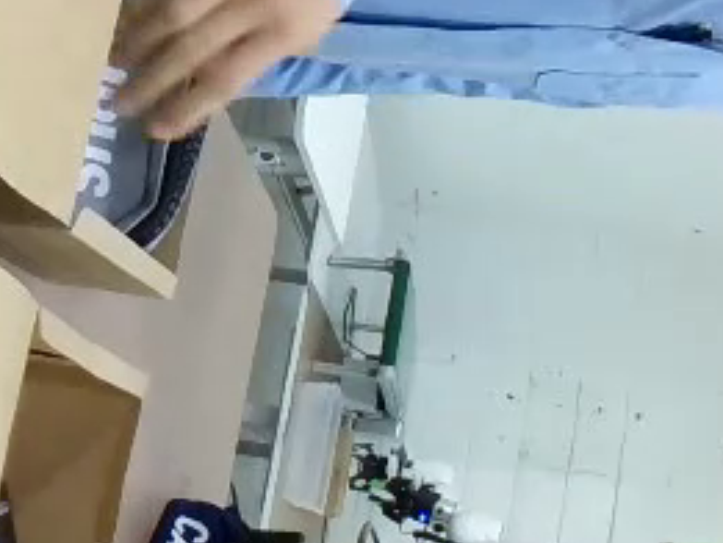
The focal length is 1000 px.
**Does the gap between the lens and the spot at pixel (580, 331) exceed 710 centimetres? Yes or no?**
no

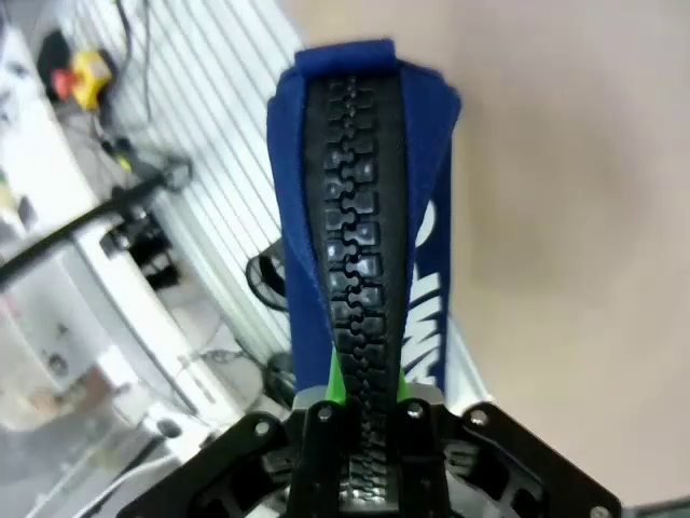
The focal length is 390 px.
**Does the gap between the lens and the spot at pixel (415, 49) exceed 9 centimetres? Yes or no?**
yes

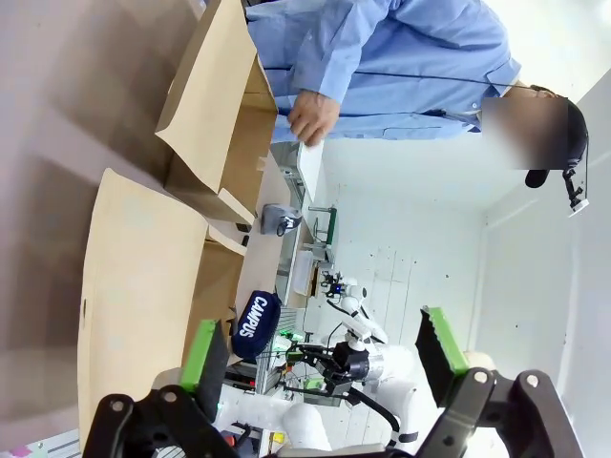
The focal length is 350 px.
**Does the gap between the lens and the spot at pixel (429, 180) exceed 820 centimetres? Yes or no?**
no

